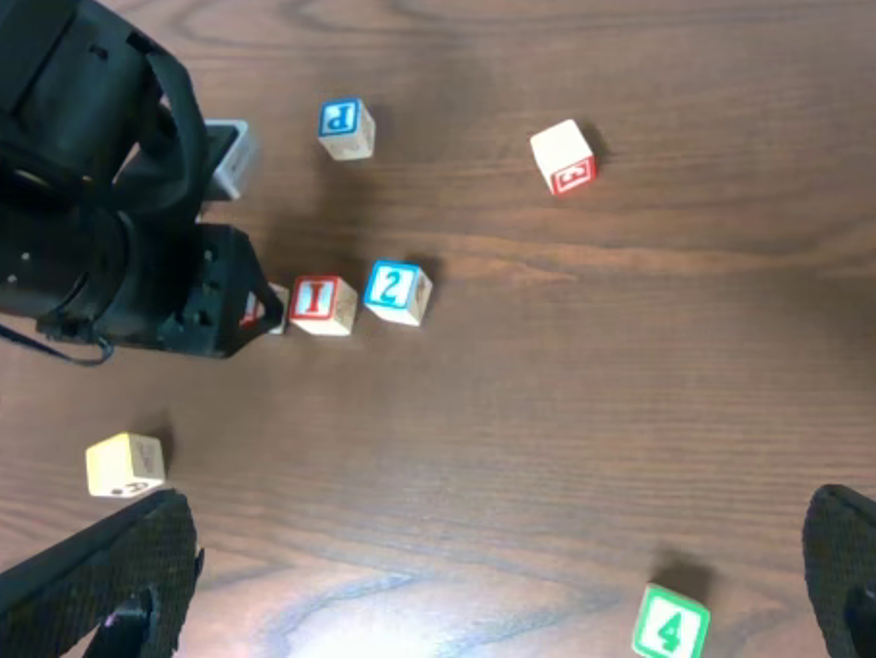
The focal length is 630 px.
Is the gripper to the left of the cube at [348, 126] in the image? no
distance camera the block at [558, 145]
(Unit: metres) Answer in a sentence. From the viewpoint of this photo, the block at [558, 145] is 0.393m away.
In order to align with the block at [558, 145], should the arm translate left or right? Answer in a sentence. To reach the block at [558, 145], the hand has to go right.
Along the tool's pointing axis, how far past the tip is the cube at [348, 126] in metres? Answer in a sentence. The forward distance from the fingertips along the gripper's axis to the cube at [348, 126] is 0.369m.
